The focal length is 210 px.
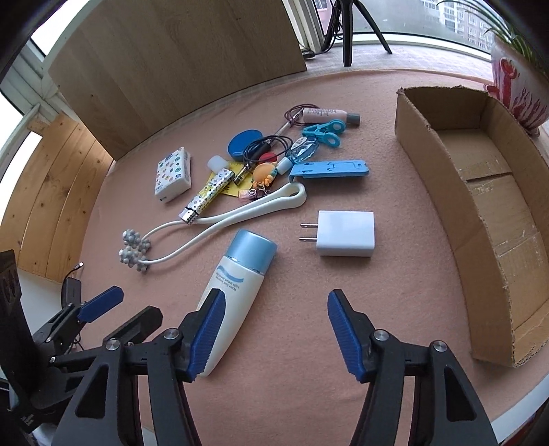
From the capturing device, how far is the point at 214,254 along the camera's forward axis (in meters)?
0.21

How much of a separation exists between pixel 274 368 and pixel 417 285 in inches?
5.38

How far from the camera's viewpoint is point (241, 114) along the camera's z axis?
0.980 feet

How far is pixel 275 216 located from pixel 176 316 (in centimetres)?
15.1

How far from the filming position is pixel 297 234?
0.632ft

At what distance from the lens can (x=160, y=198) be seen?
26.4cm

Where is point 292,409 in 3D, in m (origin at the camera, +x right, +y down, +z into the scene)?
(0.014, 0.144, 0.134)

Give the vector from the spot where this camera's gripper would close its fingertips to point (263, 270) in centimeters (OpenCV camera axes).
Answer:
(-1.2, -0.9, 4.8)

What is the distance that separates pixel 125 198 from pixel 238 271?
12.85 inches

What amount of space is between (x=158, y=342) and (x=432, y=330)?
182mm

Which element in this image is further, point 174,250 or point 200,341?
point 174,250

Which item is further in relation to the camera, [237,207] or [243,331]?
[237,207]

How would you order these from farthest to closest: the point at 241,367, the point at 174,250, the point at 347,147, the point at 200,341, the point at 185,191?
the point at 185,191, the point at 174,250, the point at 347,147, the point at 241,367, the point at 200,341

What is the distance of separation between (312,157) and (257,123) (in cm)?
11.6

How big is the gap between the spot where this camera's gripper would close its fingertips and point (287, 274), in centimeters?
5.4

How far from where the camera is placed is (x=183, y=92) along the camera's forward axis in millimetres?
344

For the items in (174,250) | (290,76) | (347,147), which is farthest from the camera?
(290,76)

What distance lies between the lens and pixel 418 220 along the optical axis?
15.9cm

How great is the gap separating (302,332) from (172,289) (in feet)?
0.50

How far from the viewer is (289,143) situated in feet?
0.78

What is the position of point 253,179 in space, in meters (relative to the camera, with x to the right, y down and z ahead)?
(-0.024, -0.064, 0.224)

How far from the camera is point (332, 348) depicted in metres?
0.15

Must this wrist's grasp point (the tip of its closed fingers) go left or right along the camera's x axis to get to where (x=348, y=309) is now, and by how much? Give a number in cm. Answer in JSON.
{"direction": "right", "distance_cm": 3.3}

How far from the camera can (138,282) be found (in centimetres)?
23.9

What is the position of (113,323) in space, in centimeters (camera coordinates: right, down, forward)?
(-24.8, 13.1, 23.4)

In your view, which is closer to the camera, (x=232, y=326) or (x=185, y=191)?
(x=232, y=326)

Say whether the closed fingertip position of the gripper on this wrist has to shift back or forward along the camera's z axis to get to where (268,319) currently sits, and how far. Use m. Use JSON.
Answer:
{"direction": "forward", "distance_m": 0.043}
